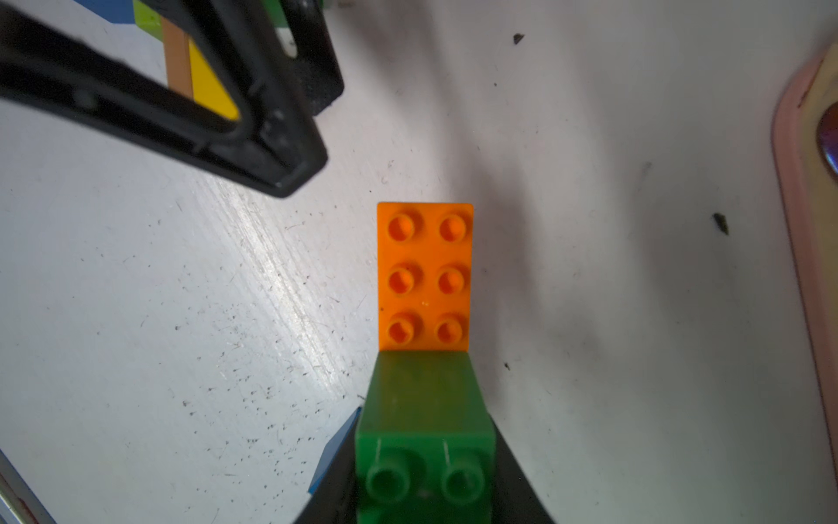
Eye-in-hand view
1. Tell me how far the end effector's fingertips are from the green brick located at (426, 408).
The green brick located at (426, 408) is 3.0 centimetres away.
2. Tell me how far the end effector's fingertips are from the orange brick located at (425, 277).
The orange brick located at (425, 277) is 4.5 centimetres away.
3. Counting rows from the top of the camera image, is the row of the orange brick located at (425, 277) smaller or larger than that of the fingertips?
The row number is smaller for the orange brick located at (425, 277).
